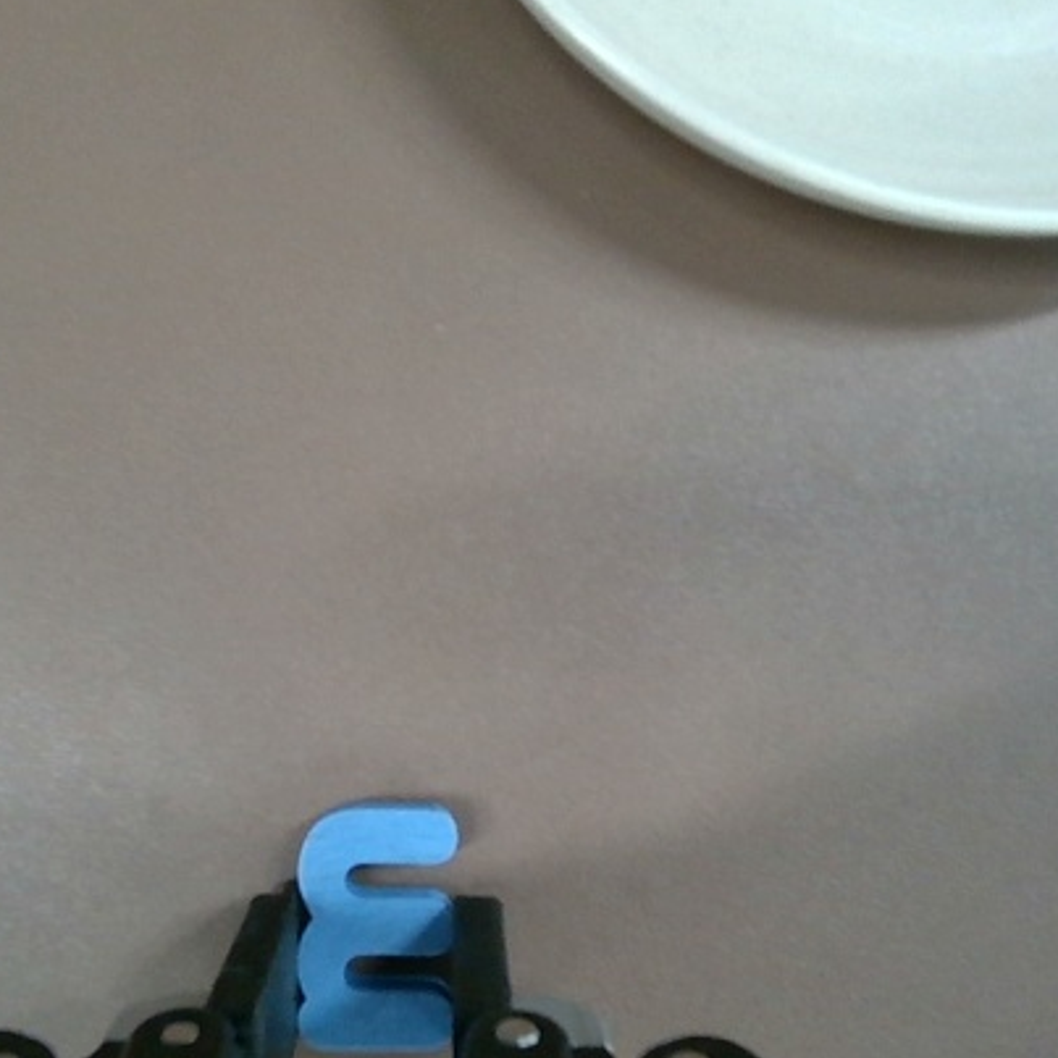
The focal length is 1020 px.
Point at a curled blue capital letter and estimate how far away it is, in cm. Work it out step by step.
Position in the image: (350, 1017)
Endpoints: (378, 804), (378, 1051)
Span in pixels = 1051 - 804 = 247 px
Physical span ≈ 3.6 cm
Distance from the camera = focal length × physical span / span in pixels = 1020 × 3.6 / 247 = 14.9 cm
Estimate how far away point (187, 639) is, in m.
0.165
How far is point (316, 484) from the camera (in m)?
0.167
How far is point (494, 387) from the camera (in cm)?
16.8
